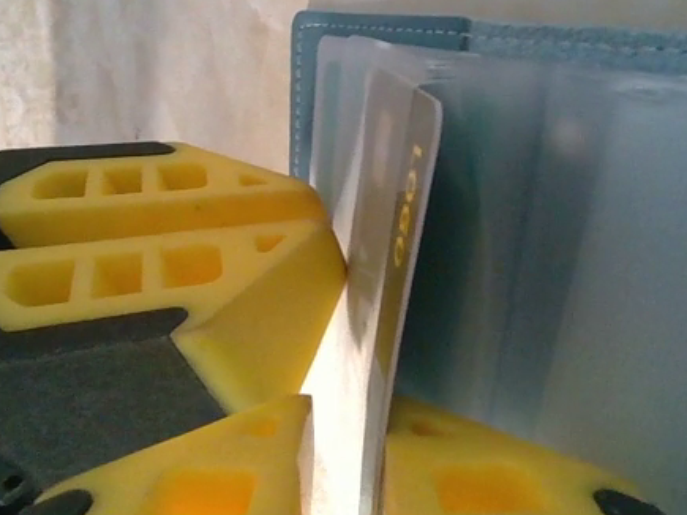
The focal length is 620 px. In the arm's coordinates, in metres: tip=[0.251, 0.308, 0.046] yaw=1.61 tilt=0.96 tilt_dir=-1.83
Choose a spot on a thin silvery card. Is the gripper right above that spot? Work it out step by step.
Thin silvery card: pixel (382, 201)
Going straight down, the gripper lands at: (466, 374)
Offset right in the picture ~ -0.015 m
Offset up in the picture ~ 0.029 m
Picture right, in the arm's axes = (cos(yaw), sin(yaw)) = (cos(1.61), sin(1.61)) = (-0.039, 0.999)
Picture up, in the arm's axes = (-sin(yaw), cos(yaw)) = (-0.999, -0.039)
Move = offset right * picture right + offset up * picture up = -0.015 * (-0.039, 0.999) + 0.029 * (-0.999, -0.039) = (-0.028, -0.016) m
New position = tip + move = (0.251, 0.308) + (-0.028, -0.016) = (0.223, 0.292) m
Length of the move = sqrt((-0.028)**2 + (-0.016)**2) = 0.032 m
Lined up (within 0.02 m)? 0.032 >= 0.02, so no
